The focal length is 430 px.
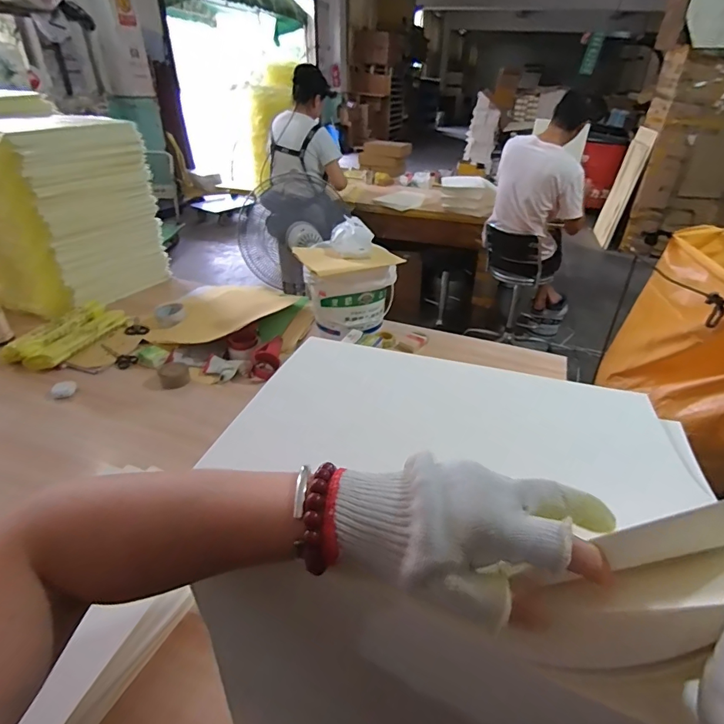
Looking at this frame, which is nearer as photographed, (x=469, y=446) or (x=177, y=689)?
(x=469, y=446)

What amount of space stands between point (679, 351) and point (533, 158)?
1.08 meters

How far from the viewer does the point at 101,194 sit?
1.45m

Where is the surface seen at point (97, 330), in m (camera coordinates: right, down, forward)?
(-0.786, -0.094, 1.352)

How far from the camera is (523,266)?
229.8 cm

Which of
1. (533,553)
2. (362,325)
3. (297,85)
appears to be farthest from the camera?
(297,85)

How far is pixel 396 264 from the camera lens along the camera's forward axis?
125.7 centimetres

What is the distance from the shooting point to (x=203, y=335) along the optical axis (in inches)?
56.41

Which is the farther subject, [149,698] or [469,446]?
[149,698]

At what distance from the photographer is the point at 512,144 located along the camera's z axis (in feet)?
6.87

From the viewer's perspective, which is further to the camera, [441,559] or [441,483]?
[441,483]

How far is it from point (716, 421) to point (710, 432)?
47 mm

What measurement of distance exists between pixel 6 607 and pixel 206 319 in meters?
1.28

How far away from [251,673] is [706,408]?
5.240 ft

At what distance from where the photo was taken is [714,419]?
1.40 m

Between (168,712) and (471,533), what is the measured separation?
1.910ft

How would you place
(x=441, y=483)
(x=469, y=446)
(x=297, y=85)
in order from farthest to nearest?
(x=297, y=85), (x=469, y=446), (x=441, y=483)

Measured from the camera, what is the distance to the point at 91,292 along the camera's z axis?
5.113ft

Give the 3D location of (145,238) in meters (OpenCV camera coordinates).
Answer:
(-0.778, -0.446, 1.629)

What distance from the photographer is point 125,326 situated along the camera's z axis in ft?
4.62

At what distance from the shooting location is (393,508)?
24.4 centimetres

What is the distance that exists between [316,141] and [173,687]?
240.4 cm

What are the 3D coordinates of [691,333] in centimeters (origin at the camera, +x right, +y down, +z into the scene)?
(107.8, -9.3, 135.1)
